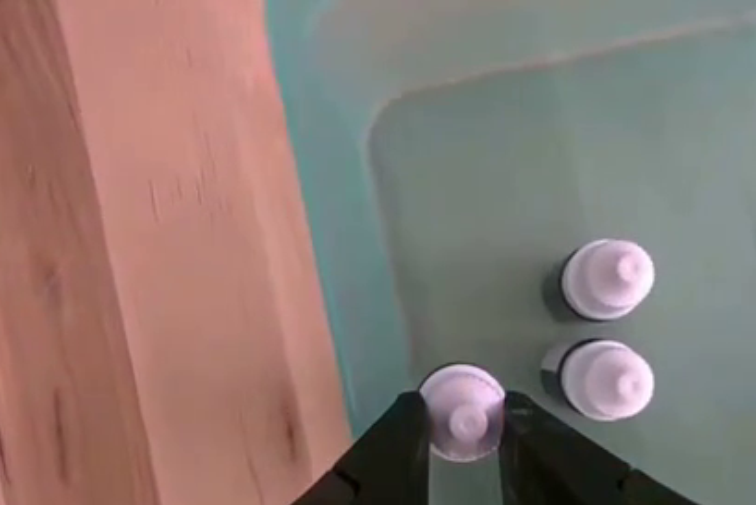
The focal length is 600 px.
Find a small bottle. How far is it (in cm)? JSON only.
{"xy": [596, 374], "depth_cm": 13.0}
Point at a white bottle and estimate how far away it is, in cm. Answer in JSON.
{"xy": [609, 272], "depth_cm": 13.0}
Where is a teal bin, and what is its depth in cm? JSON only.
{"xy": [740, 121], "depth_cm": 16.7}
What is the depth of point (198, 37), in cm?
17.4
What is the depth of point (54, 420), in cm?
17.0
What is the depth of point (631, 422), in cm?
16.5
